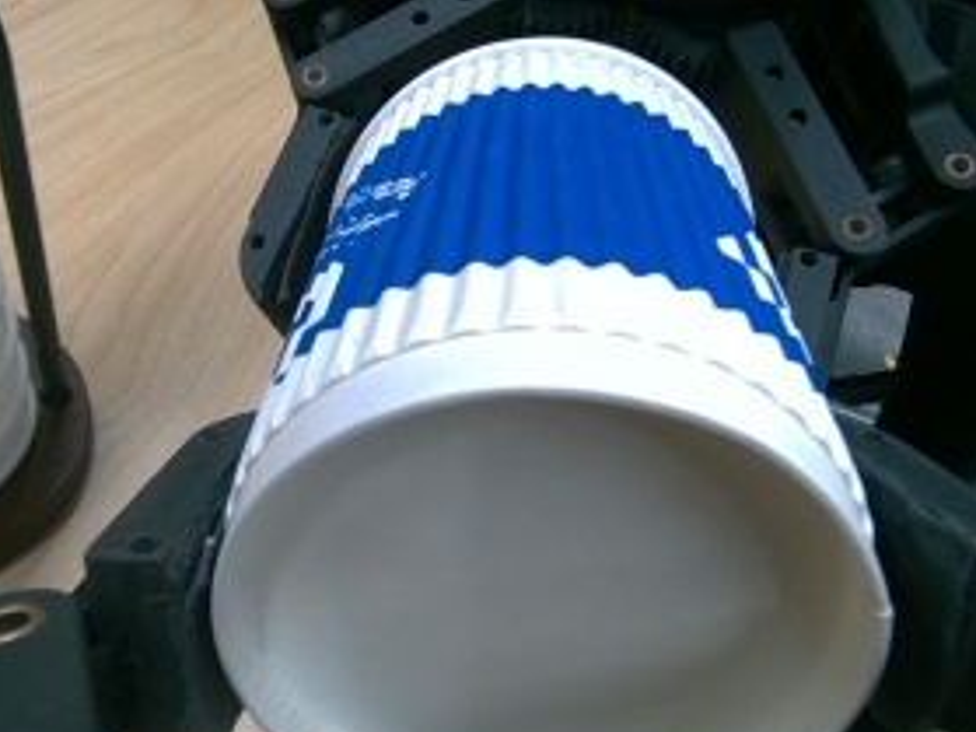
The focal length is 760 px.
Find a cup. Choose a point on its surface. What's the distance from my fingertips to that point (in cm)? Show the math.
Where the fingertips would meet: at (516, 467), depth ≈ 11.4 cm
Cup: at (550, 600), depth ≈ 6.8 cm
Ahead = object depth - fingertip depth = 6.8 - 11.4 = -4.6 cm
Right of the fingertips ≈ -0.1 cm
Down from the fingertips ≈ 0.9 cm
Distance = √(ahead² + right² + down²) = √((-4.6)² + (-0.1)² + 0.9²) = 4.7 cm
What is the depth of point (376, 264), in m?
0.07
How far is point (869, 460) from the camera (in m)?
0.08
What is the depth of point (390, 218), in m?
0.08
